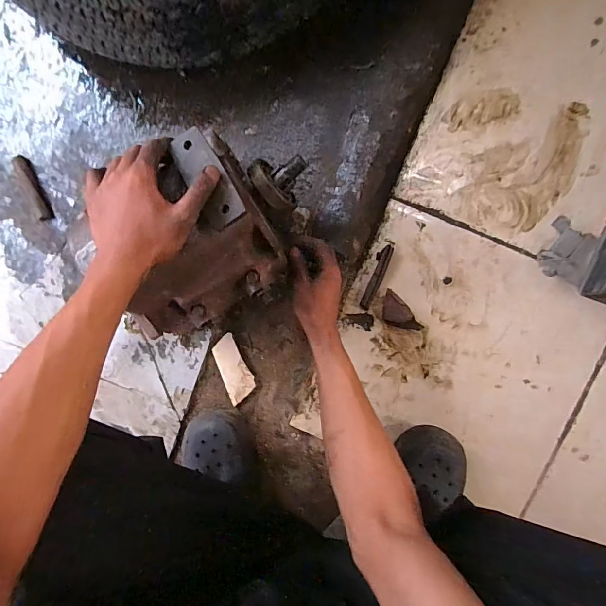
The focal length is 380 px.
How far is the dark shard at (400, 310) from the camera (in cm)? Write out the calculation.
Opposite edges: (386, 290), (423, 328)
True span ≈ 8.3 cm
Span in pixels = √((423 - 386)² + (328 - 290)²) = 53 px
Distance from the camera = focal length · true span / span in pixels = 380 · 8.3 / 53 = 59.5 cm
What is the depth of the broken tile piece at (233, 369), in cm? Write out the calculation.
Opposite edges: (223, 335), (246, 398)
True span ≈ 11.1 cm
Span in pixels = √((246 - 223)² + (398 - 335)²) = 67 px
Distance from the camera = focal length · true span / span in pixels = 380 · 11.1 / 67 = 63.0 cm
